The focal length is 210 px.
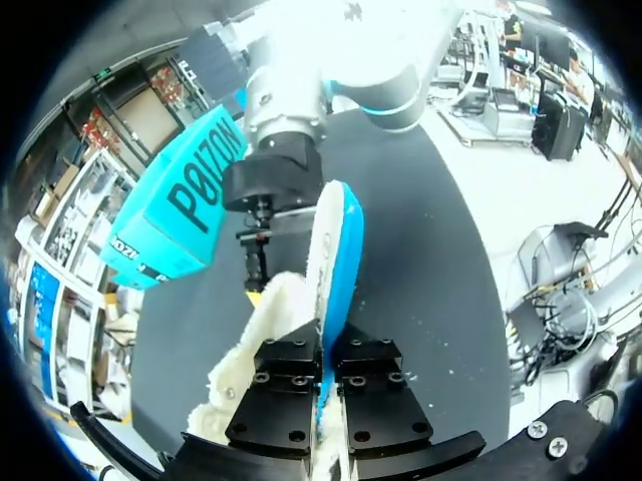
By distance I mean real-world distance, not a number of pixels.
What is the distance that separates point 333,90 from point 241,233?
0.208 metres

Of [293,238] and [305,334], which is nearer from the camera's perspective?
[305,334]

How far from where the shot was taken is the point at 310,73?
17.9cm

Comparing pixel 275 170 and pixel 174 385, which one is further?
pixel 174 385

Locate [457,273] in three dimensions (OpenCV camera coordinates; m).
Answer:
(0.144, 0.029, 0.201)

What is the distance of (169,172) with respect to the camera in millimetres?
262

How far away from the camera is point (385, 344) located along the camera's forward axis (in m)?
0.084

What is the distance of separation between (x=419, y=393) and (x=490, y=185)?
144.5cm

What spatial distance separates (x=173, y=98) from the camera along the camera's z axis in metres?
2.115

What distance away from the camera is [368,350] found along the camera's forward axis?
0.081 meters

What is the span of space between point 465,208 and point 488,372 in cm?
20.4

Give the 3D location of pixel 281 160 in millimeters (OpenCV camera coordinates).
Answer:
(-37, -70, 161)

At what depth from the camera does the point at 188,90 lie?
212.4cm

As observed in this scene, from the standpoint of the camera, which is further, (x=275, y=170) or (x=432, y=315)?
(x=432, y=315)

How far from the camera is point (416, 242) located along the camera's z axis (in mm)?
235

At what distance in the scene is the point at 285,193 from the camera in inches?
6.55

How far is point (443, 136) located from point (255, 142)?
177.6cm
